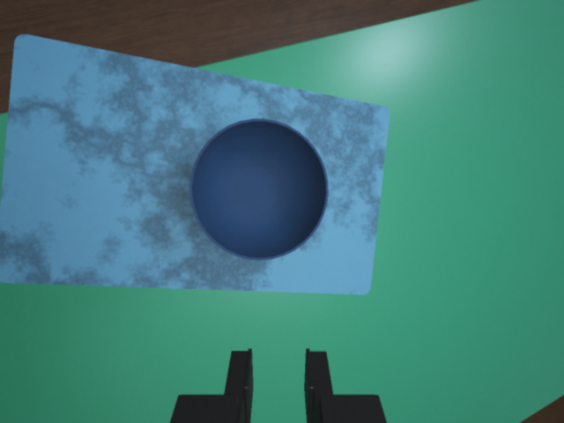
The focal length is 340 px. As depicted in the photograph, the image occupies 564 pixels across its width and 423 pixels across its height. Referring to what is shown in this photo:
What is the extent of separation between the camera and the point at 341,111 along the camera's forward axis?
0.492 metres

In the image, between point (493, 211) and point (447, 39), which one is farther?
point (493, 211)

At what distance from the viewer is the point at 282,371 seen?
48.7 cm

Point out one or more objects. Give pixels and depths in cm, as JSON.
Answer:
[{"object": "bowl", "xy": [258, 189], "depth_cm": 46.1}]

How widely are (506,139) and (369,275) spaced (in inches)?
13.18

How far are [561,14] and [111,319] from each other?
2.851 feet

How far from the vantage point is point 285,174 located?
0.465 metres

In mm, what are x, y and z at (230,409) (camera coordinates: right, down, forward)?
(-13, 49, 83)

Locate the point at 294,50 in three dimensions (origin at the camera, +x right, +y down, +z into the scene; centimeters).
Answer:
(1.8, -22.4, 47.0)

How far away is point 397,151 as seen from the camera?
519 millimetres

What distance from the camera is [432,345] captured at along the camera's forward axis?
0.553 m

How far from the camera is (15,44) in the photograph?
1.261 feet

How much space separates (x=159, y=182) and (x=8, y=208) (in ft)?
0.553

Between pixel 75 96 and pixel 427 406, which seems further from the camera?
pixel 427 406

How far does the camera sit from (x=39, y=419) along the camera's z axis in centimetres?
40.9

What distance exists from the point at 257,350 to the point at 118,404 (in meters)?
0.187

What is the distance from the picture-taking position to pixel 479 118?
556 millimetres

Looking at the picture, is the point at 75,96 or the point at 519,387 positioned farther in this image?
the point at 519,387
